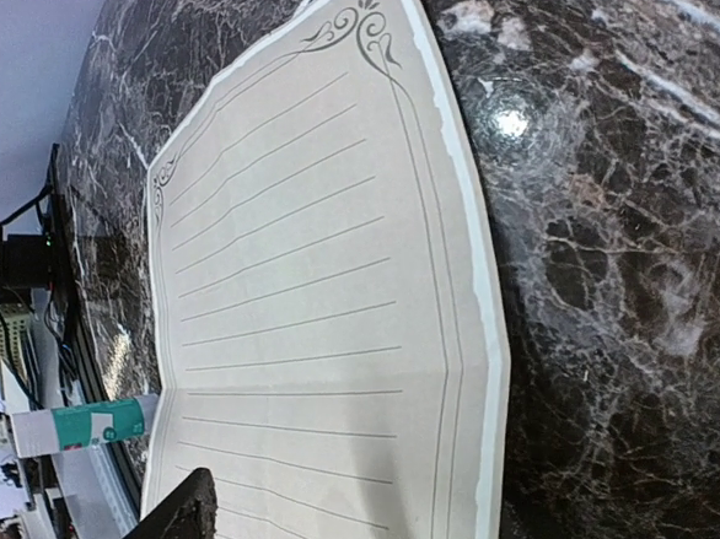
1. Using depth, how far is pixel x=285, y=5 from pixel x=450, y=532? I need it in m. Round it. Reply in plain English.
The 3D distance between pixel x=285, y=5 and pixel x=450, y=532 comes to 0.19 m.
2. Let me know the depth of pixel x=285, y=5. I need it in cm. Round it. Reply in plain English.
Pixel x=285, y=5 sits 15 cm from the camera.
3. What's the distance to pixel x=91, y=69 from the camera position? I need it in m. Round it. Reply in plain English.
The range from the camera to pixel x=91, y=69 is 0.36 m.
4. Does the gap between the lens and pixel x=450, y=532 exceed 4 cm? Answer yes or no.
yes
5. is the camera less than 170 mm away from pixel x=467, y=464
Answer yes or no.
yes
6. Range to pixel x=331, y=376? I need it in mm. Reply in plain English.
Pixel x=331, y=376 appears at a camera distance of 128 mm.
